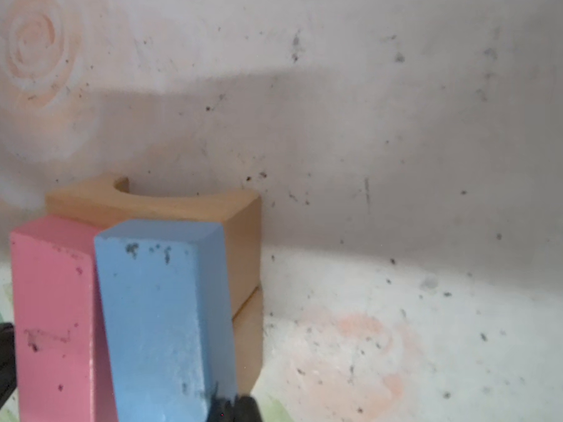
Guess how far the blue block at (164, 336) is from the lens.
Answer: Roughly 3.8 inches.
How far from the camera would you say the spot at (44, 322) is?
Answer: Roughly 4.2 inches.
How far away from the viewer does the spot at (324, 348) sit?
Answer: Roughly 5.4 inches.
Please compute the straight-line distance between the spot at (164, 115) and the blue block at (164, 336).
Answer: Roughly 2.7 inches.
Is the spot at (403, 54) set back farther from the camera than the spot at (420, 397)? Return a boolean.
Answer: False
